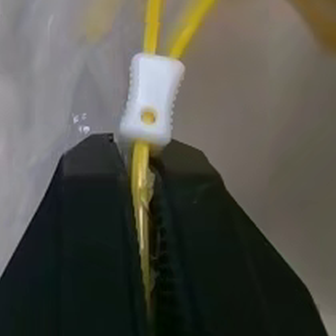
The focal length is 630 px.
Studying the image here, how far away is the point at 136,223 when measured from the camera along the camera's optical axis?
0.259 feet

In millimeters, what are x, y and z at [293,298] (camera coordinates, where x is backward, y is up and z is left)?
(-69, -13, -13)

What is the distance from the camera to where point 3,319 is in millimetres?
63

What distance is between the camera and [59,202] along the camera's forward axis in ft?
0.242

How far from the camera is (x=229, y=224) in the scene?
0.241 ft

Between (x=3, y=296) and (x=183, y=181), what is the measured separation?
26 millimetres

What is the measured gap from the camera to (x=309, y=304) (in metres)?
0.070

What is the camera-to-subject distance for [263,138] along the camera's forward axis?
152mm

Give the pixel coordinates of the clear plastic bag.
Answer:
(33, 34)

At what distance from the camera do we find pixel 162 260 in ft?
0.233

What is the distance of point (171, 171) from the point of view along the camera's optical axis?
0.080m

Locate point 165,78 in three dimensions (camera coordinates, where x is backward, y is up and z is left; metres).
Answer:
(-0.090, 0.013, 0.000)
